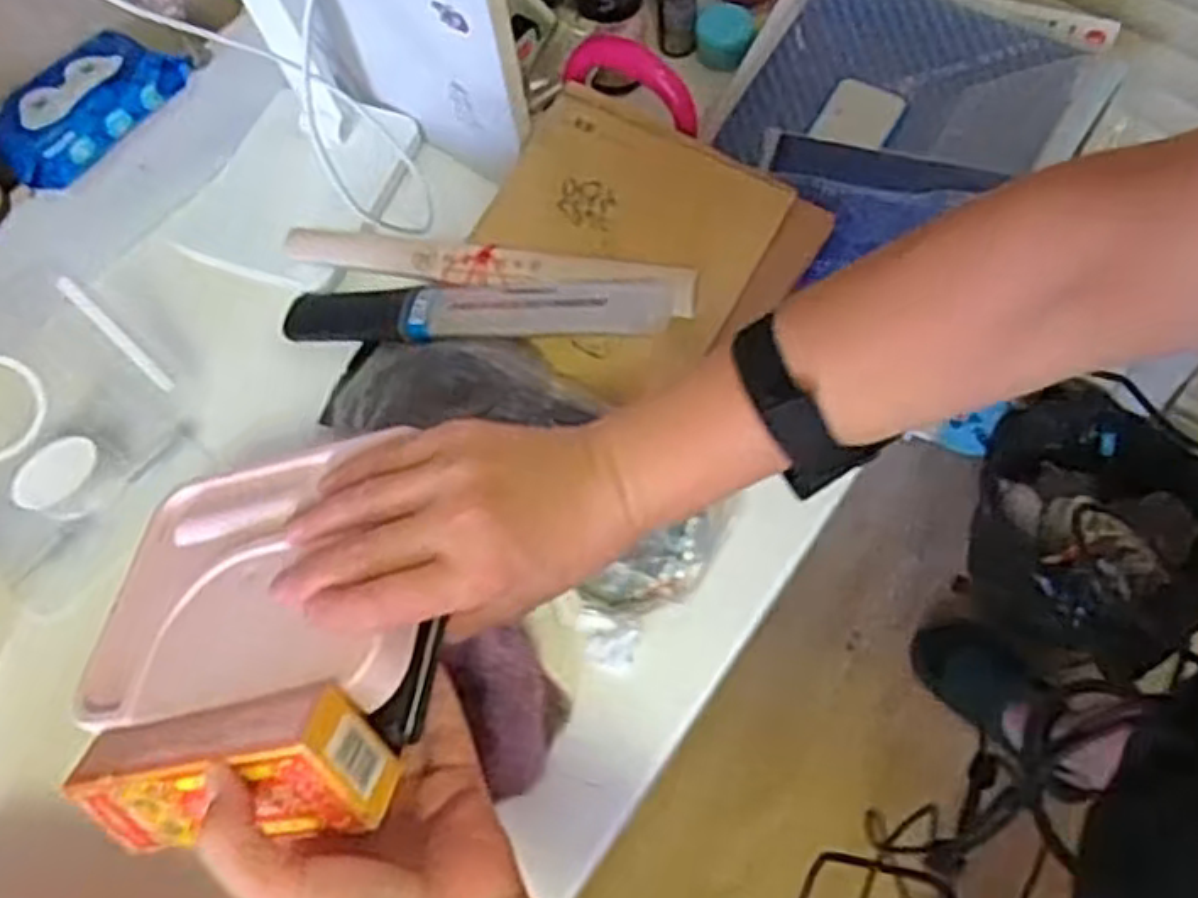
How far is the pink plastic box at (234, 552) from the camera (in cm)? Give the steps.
Edges: (93, 646), (414, 646)
Physical span ≈ 14.7 cm
Span in the image = 414 - 93 = 321 px
Focal length ≈ 1030 px
Depth = focal length * physical span / span in the image = 1030 * 14.7 / 321 = 47.2 cm
